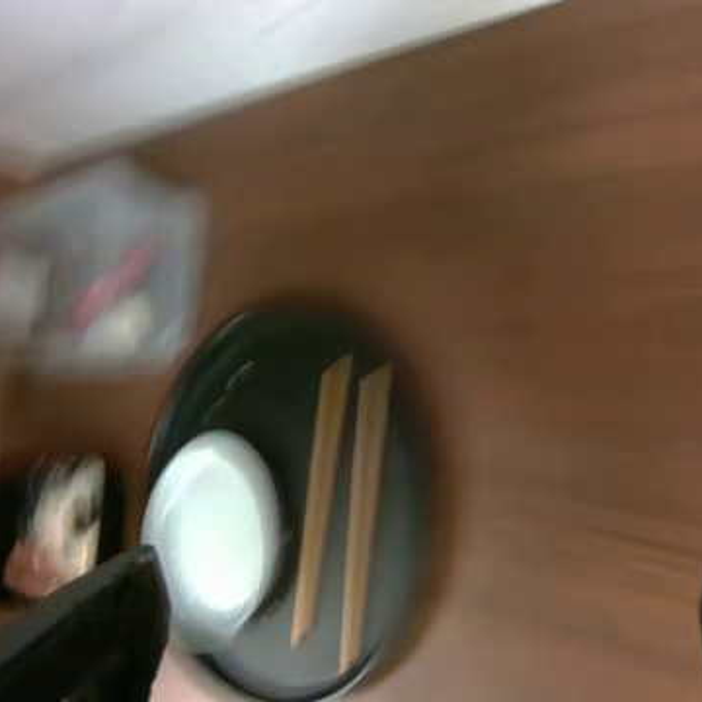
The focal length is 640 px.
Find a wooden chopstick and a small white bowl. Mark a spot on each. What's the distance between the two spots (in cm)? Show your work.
Wooden chopstick: at (334, 387), depth ≈ 57.2 cm
Small white bowl: at (211, 513), depth ≈ 63.3 cm
Difference across the image ≈ 18.6 cm
Depth difference = 63.3 − 57.2 = 6.1 cm
Straight-line distance = √(difference across the image² + depth difference²) = √(18.6² + 6.1²) = 19.6 cm
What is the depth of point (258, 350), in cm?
63.5
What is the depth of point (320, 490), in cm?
56.1
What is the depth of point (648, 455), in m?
0.413
